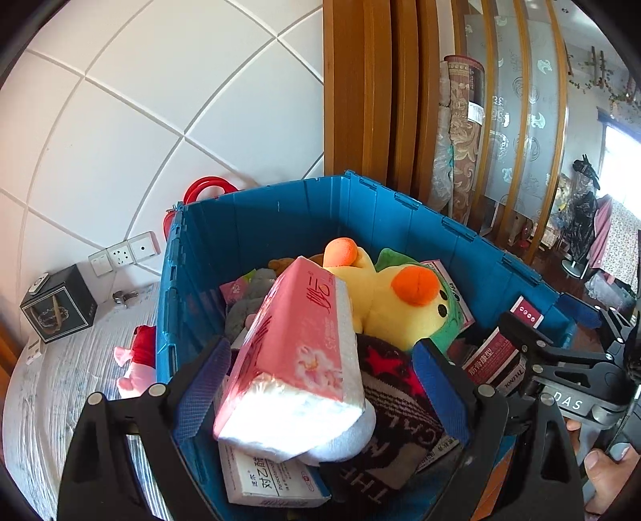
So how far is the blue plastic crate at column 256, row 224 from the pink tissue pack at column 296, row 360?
I get 47 centimetres.
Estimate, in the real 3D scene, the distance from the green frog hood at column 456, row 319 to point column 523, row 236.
Around 334 centimetres, point to point.
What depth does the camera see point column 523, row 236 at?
It's about 235 centimetres away.
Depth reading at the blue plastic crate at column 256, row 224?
Estimated at 53 centimetres.
